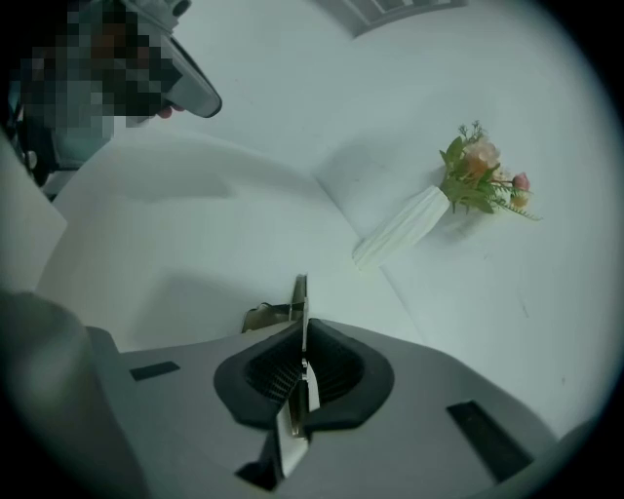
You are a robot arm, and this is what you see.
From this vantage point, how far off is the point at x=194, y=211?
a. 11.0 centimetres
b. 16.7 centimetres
b.
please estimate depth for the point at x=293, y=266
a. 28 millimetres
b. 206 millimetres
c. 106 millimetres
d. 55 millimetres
b.
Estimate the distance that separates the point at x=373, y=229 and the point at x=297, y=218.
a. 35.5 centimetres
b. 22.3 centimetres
b.
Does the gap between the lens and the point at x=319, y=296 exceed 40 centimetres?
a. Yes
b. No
b.
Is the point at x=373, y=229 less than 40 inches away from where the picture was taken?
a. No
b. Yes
b.
